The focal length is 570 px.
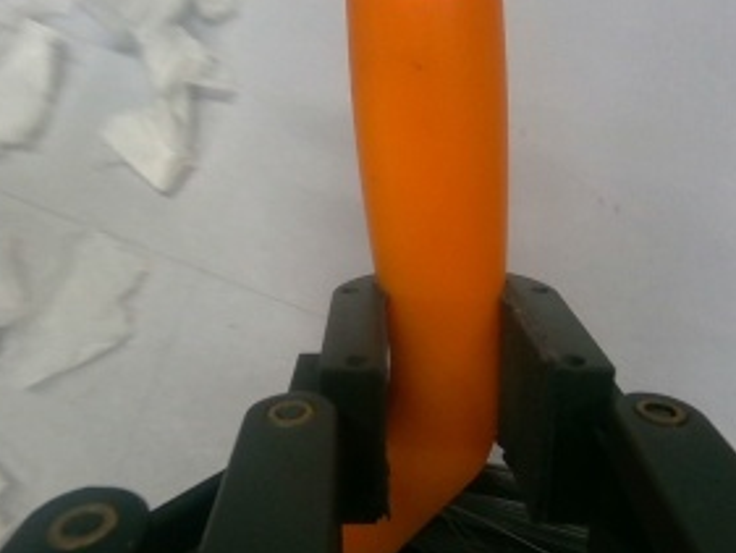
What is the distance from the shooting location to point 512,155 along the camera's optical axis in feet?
0.532

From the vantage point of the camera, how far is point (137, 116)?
19.6cm

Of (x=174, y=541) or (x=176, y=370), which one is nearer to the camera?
(x=174, y=541)

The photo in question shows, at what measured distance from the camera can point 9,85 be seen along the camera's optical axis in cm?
22.0

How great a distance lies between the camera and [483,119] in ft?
0.281

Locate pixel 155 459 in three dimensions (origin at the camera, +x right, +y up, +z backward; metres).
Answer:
(-0.064, -0.056, -0.173)

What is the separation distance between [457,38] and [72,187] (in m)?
0.169

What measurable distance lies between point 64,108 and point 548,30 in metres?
0.171

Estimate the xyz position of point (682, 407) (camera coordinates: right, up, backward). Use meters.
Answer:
(0.040, -0.017, -0.070)

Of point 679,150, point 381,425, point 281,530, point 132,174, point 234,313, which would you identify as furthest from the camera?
point 132,174

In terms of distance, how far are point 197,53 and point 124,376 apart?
0.110 m

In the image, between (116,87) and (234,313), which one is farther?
(116,87)

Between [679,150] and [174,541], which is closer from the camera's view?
[174,541]

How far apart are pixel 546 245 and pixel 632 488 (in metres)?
0.099

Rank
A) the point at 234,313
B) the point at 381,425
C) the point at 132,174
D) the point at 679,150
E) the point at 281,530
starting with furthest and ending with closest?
the point at 132,174 > the point at 234,313 > the point at 679,150 > the point at 381,425 > the point at 281,530

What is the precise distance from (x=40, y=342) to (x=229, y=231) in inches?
2.92

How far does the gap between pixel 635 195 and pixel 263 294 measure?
11.0cm

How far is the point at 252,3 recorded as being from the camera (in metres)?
0.199

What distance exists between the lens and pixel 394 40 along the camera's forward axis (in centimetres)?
8.3

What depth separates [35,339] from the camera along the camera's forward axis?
19.2 cm

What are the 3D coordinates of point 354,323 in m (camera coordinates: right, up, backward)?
(-0.002, -0.007, -0.088)

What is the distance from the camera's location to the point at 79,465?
0.180 m

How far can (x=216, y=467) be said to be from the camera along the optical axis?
0.167 meters
